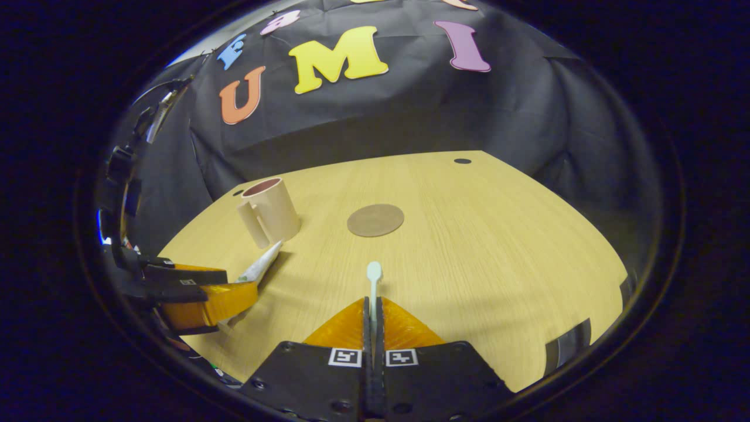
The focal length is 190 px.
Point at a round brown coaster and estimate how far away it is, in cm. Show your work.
Position in the image: (376, 218)
Edges: (347, 226), (403, 214)
Span in pixels = √((403 − 347)² + (226 − 214)²) = 57 px
Physical span ≈ 8.9 cm
Distance = focal length × physical span ÷ span in pixels = 190 × 8.9 ÷ 57 = 29.7 cm
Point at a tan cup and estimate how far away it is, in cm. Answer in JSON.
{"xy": [266, 211], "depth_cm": 24.5}
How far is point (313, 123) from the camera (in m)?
0.59
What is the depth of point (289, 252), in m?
0.25
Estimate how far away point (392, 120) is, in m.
0.55
